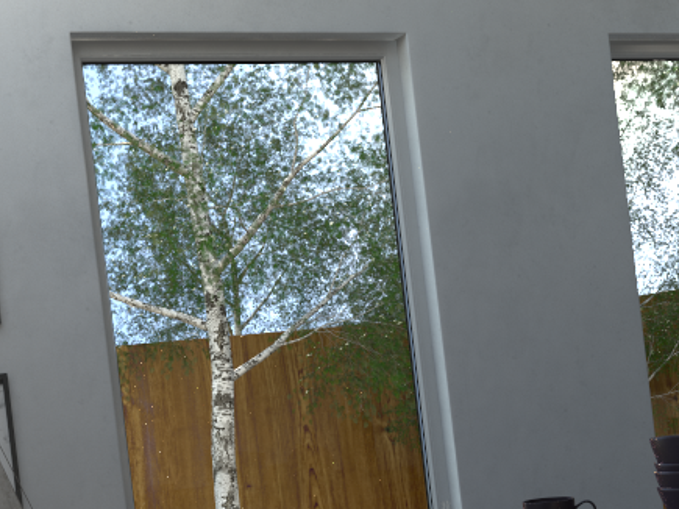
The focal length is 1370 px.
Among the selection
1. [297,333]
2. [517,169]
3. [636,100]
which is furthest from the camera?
[636,100]

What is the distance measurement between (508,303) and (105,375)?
123 centimetres

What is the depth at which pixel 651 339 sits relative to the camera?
4288mm

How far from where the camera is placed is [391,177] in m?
3.95

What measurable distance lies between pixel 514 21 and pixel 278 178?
0.87 metres

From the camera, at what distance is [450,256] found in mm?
3900

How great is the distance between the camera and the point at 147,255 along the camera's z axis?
11.7 ft

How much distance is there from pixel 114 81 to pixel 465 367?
1.24 metres

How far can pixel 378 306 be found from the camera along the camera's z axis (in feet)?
12.7

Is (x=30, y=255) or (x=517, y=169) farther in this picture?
(x=517, y=169)

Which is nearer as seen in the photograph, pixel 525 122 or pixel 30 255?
pixel 30 255

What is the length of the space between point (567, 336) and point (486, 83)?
29.8 inches

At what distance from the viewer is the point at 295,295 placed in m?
3.76

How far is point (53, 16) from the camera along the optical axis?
11.3 ft

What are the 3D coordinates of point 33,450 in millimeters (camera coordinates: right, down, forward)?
(-749, 475, 3250)

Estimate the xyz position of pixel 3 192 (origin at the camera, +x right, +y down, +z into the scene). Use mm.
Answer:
(-819, -153, 3315)

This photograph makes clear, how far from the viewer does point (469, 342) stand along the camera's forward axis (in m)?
3.89

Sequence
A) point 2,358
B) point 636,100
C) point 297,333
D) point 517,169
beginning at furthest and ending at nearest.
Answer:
point 636,100 > point 517,169 > point 297,333 > point 2,358

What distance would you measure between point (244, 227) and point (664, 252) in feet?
4.60

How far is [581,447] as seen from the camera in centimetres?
402

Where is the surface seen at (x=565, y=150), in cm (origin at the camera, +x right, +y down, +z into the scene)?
(65, -29, 414)

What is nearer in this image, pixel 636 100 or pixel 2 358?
pixel 2 358

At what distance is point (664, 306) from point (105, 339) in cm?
183
